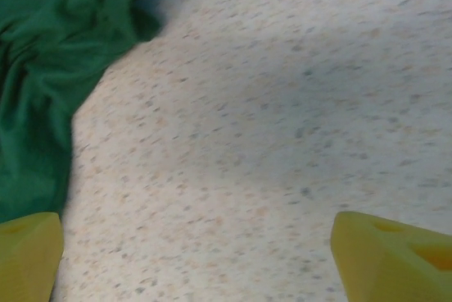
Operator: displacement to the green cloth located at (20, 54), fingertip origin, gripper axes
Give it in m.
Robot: 0.129 m left, then 0.004 m up, then 0.162 m forward.
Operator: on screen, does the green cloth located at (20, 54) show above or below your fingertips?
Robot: Above.
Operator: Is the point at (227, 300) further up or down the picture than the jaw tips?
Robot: Down.
